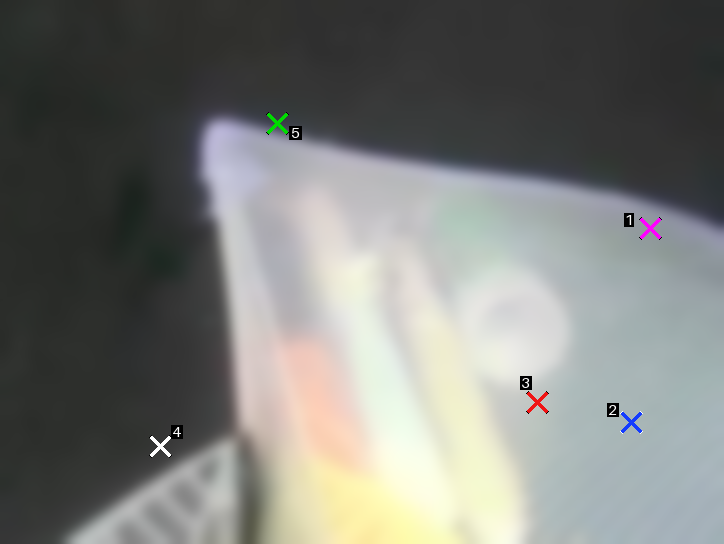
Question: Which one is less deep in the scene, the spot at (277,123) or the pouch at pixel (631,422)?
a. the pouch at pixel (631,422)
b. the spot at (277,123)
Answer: a

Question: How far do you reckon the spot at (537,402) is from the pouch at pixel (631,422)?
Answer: 1.8 cm

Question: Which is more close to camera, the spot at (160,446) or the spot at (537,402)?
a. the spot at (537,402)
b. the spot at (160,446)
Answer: a

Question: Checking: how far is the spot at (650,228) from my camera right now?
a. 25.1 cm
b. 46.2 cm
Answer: a

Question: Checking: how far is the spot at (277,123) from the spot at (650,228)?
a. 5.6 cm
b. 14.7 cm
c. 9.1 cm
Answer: c

